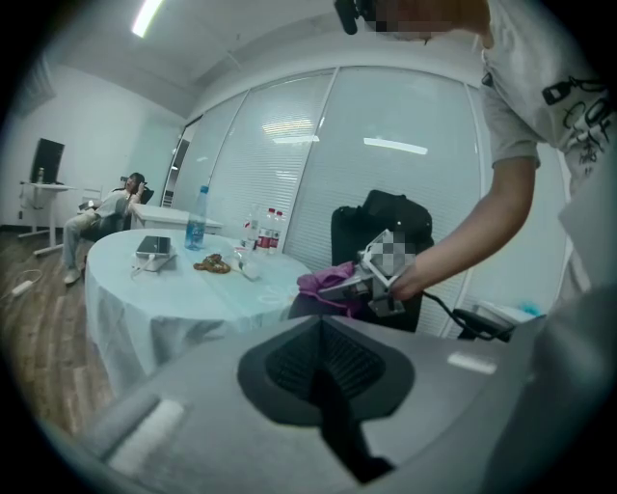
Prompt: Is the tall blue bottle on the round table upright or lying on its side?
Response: It is standing upright.

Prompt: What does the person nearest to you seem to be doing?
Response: Handling a purple cloth with a handheld gripper

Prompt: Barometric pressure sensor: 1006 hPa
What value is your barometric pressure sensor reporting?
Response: It is reporting 1006 hPa.

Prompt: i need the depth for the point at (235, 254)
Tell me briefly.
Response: The camera is 40.0 cm from the point at (235, 254).

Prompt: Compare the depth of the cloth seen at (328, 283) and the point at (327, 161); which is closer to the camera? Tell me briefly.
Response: Looks like the cloth seen at (328, 283).

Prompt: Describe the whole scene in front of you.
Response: You are in an office-like room with frosted glass panels, a wood-look floor and a round table under a pale cover, holding bottles and a few small items. Close by on the right, a person is holding a gripper-like device next to something purple. Another person is sitting in the background on the left, near a desk with a monitor.

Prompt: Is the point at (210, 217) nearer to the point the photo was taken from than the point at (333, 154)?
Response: No

